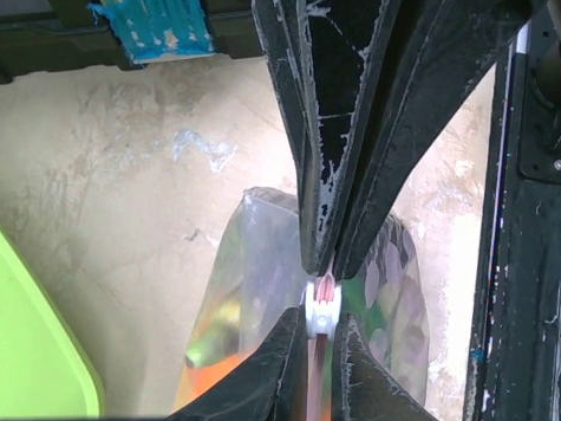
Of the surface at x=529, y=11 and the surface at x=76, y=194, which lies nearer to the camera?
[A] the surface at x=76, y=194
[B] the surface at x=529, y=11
B
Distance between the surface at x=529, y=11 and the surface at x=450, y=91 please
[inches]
0.8 inches
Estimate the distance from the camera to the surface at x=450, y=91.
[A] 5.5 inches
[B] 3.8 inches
B
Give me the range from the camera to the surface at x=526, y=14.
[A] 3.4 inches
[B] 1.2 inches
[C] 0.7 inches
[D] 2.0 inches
A
